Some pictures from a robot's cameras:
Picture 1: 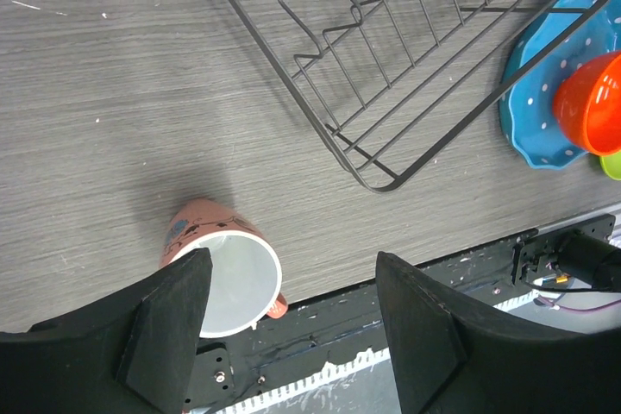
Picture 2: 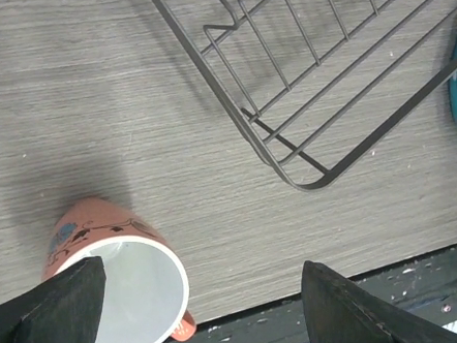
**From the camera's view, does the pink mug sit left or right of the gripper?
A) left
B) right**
A)

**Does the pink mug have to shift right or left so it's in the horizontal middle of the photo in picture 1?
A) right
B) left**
A)

